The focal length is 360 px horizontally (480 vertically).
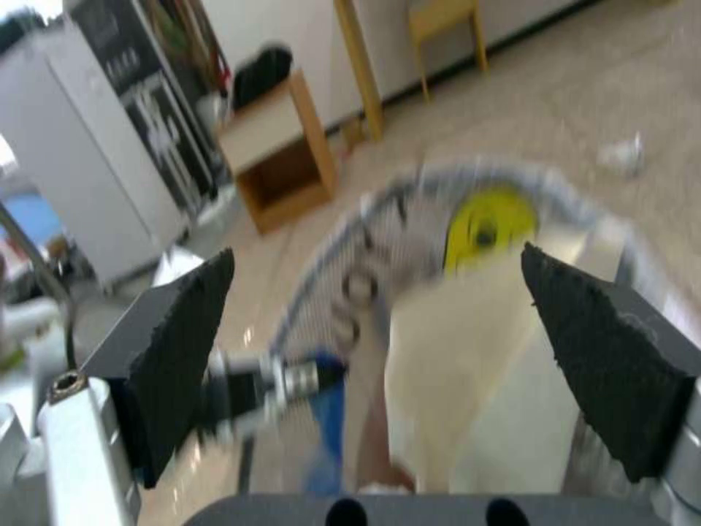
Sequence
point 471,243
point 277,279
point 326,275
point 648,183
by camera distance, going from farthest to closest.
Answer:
1. point 277,279
2. point 648,183
3. point 326,275
4. point 471,243

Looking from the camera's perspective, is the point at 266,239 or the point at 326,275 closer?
the point at 326,275

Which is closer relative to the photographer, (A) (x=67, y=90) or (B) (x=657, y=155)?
(B) (x=657, y=155)

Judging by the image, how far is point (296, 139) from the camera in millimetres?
1657

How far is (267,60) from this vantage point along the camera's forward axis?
5.115 ft

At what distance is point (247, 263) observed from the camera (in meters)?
1.667

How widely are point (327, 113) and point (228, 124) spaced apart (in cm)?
85.0

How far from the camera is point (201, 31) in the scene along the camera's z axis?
85.06 inches

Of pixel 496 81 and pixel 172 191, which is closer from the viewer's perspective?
pixel 496 81

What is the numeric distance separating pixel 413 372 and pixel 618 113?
1309mm

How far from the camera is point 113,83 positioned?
219.2 cm

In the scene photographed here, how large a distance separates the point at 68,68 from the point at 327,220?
1.608 meters

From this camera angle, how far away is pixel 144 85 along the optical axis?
2.101 m

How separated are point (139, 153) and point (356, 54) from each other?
1465mm

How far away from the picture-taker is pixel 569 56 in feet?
5.192

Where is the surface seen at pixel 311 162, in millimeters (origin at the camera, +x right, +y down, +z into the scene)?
(-194, -366, 1730)

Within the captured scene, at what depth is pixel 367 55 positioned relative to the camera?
2160mm

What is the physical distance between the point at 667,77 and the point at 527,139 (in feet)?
1.362

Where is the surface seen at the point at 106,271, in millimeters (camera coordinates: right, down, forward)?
(-1583, 43, 2284)

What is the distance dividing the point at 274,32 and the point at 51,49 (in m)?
1.164

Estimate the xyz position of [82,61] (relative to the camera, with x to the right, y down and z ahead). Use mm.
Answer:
(-1526, -854, 2000)

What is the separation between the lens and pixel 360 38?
201.5cm

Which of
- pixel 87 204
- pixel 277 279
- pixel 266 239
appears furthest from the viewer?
pixel 87 204
